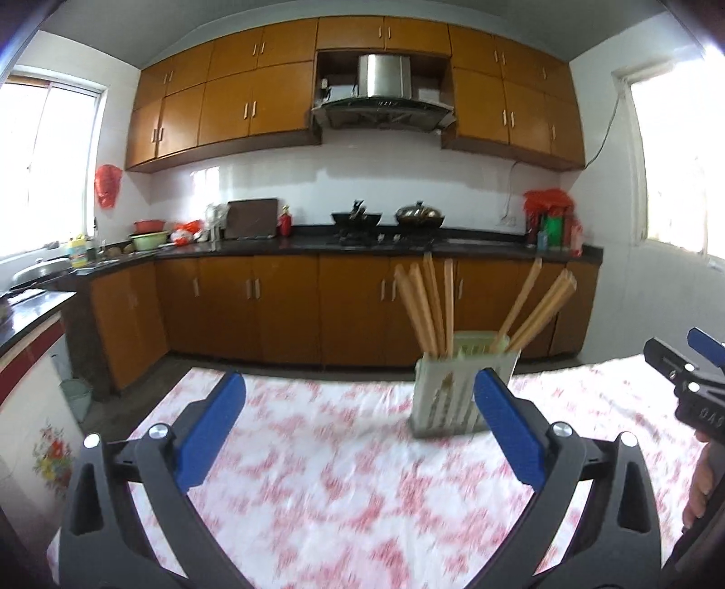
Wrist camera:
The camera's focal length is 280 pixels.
* **distance camera to the spot at pixel [594, 244]:** 5 feet
* **distance camera to the spot at pixel [599, 291]:** 5 feet
* **distance camera to the spot at pixel [253, 339]:** 5 feet
* **distance camera to the spot at pixel [360, 282]:** 5 feet
* **distance camera to the spot at pixel [481, 470]:** 1 foot
* **nearer item, the spot at pixel [313, 521] vs the spot at pixel [310, 400]:** the spot at pixel [313, 521]
